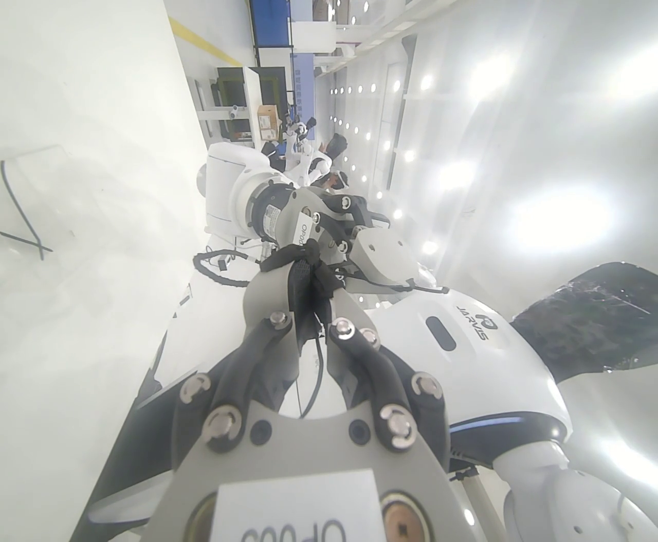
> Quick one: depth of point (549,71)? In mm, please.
2832 millimeters
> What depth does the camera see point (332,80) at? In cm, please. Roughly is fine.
608 centimeters
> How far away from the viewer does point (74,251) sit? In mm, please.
252 millimeters
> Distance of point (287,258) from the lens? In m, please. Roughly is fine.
0.12 meters
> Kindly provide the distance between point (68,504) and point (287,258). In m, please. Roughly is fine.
0.34 meters
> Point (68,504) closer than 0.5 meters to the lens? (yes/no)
Yes
